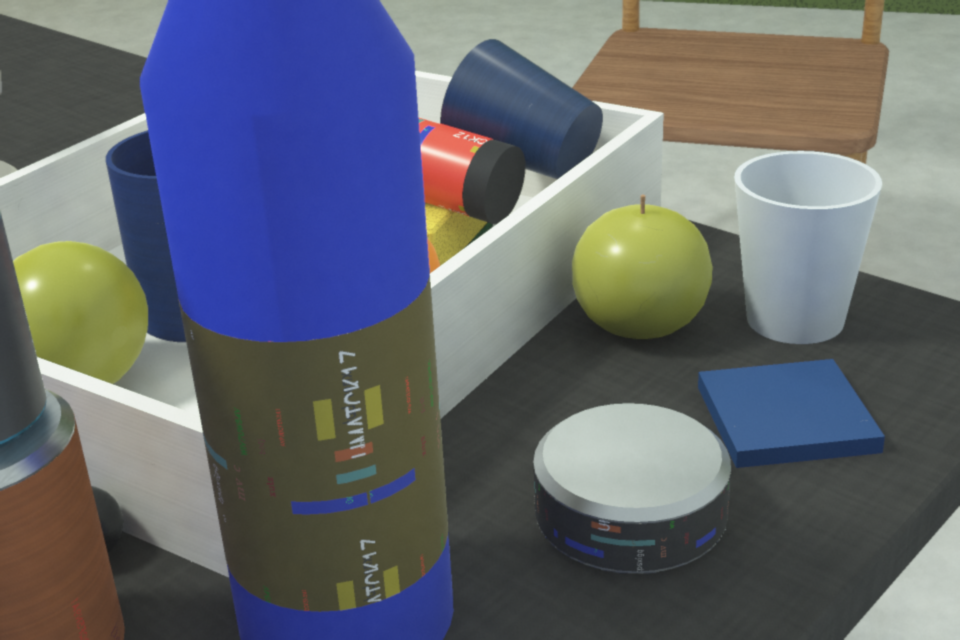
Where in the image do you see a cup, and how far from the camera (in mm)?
(522, 108), 760 mm

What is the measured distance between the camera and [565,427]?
0.581m

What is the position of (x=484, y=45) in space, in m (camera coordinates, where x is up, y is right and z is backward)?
(0.165, 0.003, -0.781)

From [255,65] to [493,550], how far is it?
0.263m

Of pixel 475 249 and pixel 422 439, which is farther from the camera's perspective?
pixel 475 249

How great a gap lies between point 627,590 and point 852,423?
0.507 feet

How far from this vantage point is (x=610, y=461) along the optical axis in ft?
1.828

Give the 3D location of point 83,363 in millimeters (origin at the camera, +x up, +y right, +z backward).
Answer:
(-22, -196, -643)

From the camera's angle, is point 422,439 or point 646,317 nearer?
point 422,439

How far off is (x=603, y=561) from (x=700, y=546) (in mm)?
42

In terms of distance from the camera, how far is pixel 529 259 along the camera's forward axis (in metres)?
0.696

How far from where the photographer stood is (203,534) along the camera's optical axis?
0.552m

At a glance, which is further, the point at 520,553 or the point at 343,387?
the point at 520,553

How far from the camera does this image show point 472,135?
0.759 m

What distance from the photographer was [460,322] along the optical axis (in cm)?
64.8

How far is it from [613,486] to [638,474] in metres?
0.014

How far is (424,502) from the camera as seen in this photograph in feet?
1.568

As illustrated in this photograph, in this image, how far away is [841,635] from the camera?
0.543m
